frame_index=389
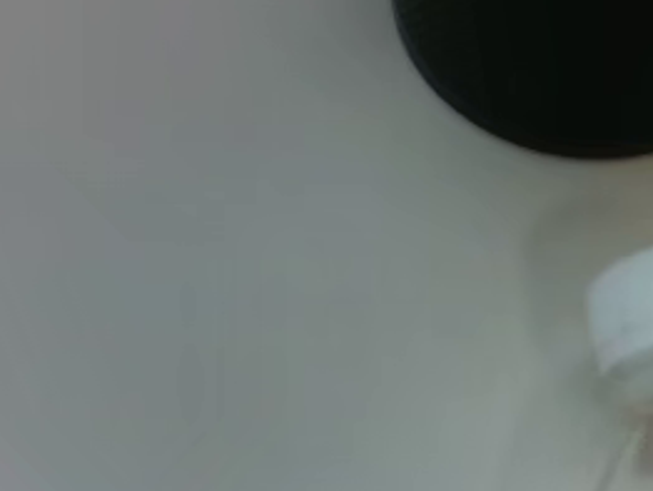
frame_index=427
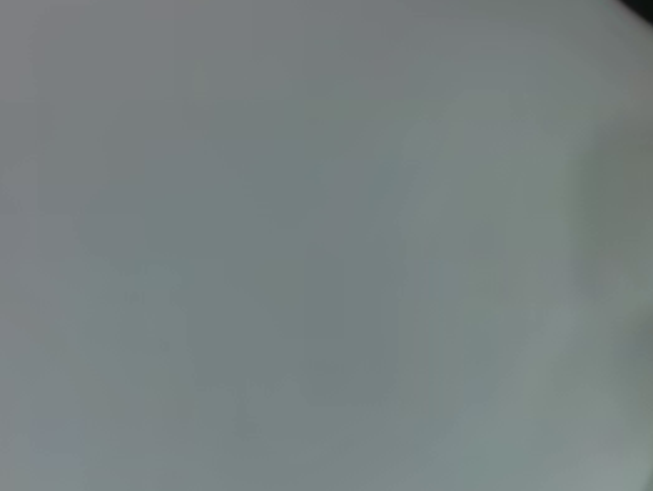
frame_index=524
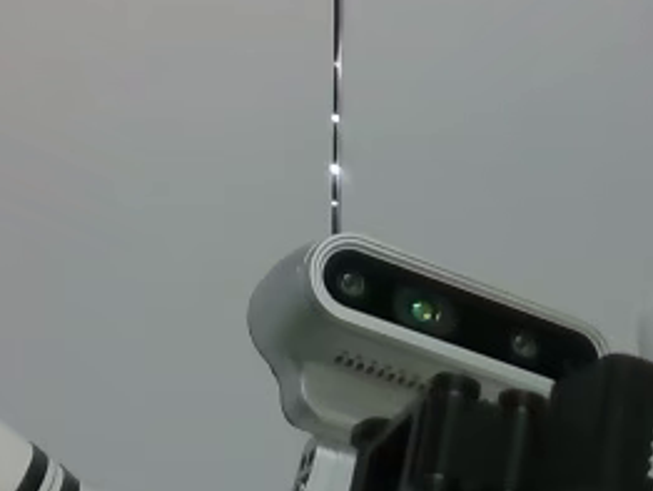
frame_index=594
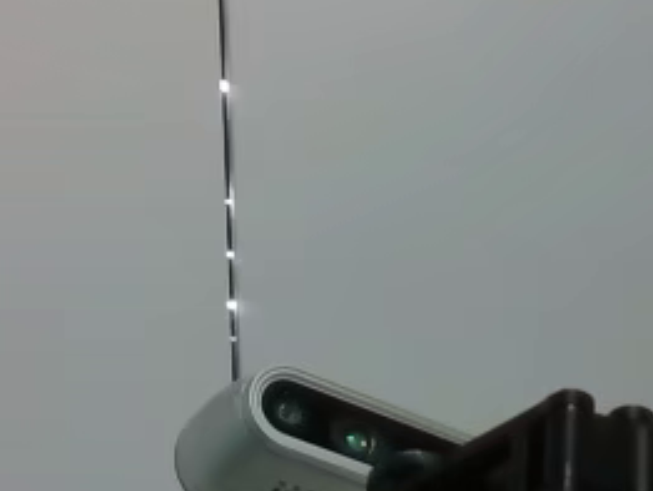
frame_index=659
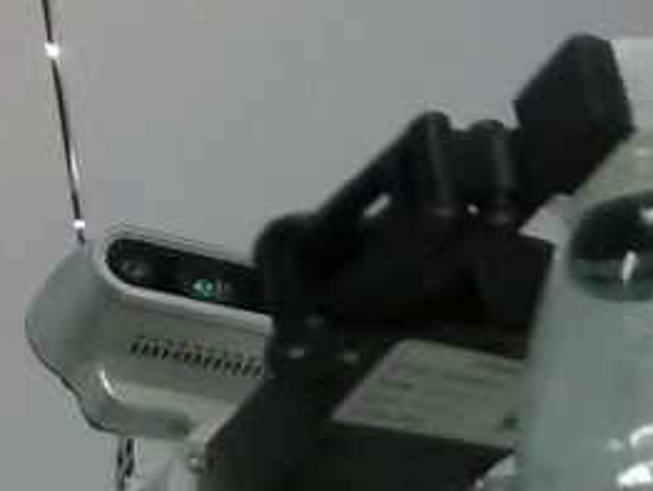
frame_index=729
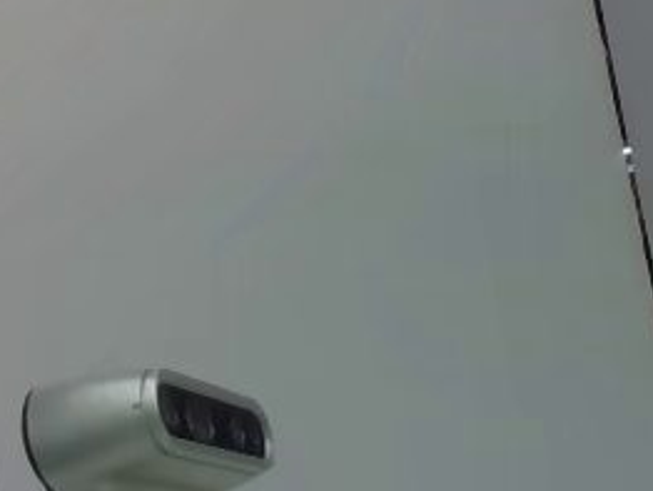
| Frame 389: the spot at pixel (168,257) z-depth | 288 mm |
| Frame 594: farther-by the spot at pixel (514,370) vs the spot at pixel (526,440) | 576 mm |
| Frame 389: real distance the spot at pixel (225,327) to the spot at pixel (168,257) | 18 mm |
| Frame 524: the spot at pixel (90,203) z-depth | 812 mm |
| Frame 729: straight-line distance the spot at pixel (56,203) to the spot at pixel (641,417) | 358 mm |
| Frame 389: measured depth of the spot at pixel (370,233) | 289 mm |
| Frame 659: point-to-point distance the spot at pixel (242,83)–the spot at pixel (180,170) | 61 mm |
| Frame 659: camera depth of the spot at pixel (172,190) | 831 mm |
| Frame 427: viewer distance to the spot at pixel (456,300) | 232 mm |
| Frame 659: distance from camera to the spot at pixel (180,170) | 834 mm |
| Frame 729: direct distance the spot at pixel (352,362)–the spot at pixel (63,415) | 439 mm |
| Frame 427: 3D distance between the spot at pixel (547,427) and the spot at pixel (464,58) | 64 mm |
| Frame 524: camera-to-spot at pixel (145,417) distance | 800 mm |
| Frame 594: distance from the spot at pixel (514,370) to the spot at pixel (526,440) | 581 mm |
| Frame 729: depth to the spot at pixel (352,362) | 847 mm |
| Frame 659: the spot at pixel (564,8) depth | 899 mm |
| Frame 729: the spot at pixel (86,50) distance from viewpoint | 843 mm |
